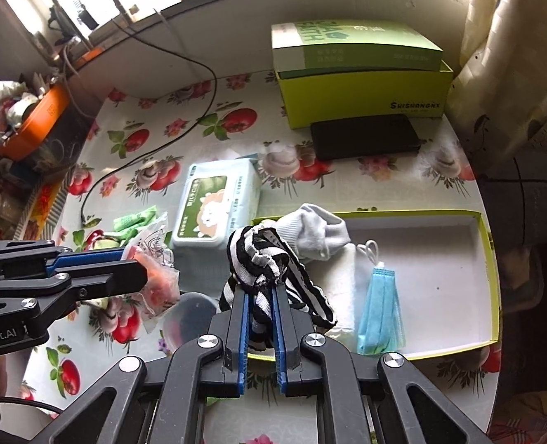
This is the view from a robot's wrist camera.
The direct distance between the white rolled cloth at (344, 275) and the blue face mask at (379, 308) works out to 51 millimetres.
Straight-line distance, point (129, 339) to point (409, 275): 372 millimetres.
From the viewpoint of this photo, the blue face mask at (379, 308) is 214 millimetres away.
